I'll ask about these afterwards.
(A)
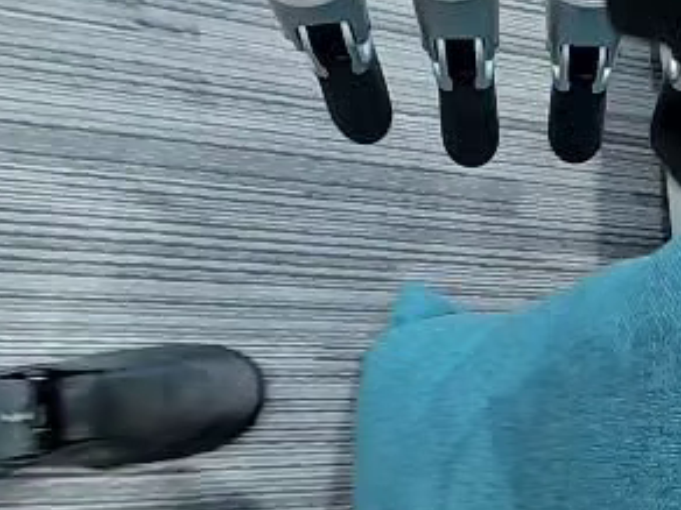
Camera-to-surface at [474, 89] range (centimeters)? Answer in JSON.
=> {"estimate_cm": 18.4}
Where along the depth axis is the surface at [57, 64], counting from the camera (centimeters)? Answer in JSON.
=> {"estimate_cm": 54.7}
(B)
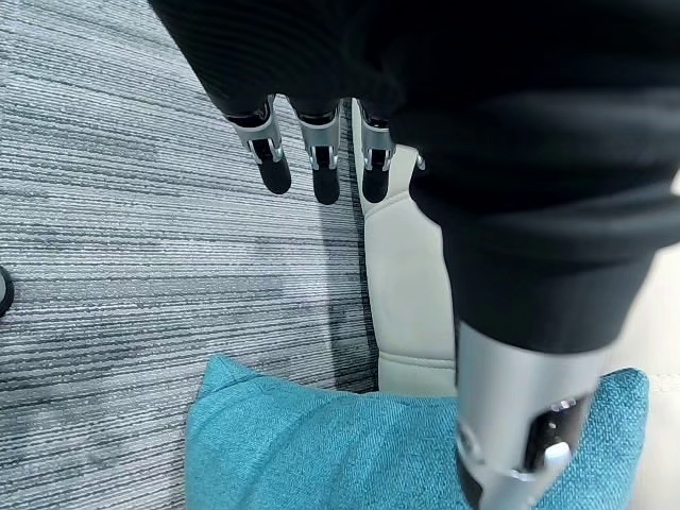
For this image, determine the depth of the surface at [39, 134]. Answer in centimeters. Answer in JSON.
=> {"estimate_cm": 32.5}
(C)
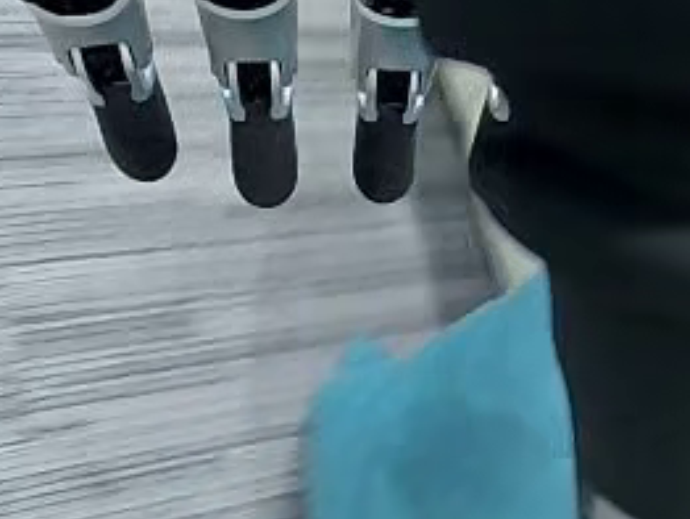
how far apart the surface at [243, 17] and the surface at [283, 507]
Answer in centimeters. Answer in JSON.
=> {"estimate_cm": 49.2}
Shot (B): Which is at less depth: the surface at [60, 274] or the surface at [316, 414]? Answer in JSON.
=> {"estimate": "surface at [316, 414]"}
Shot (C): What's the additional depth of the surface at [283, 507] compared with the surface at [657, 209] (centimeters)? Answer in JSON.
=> {"estimate_cm": 53.9}
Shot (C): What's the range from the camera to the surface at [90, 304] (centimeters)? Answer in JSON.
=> {"estimate_cm": 61.6}
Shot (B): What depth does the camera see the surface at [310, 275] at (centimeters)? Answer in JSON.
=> {"estimate_cm": 47.8}
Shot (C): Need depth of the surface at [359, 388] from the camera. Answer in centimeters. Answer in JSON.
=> {"estimate_cm": 51.1}
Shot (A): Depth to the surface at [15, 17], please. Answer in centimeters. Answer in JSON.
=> {"estimate_cm": 55.5}
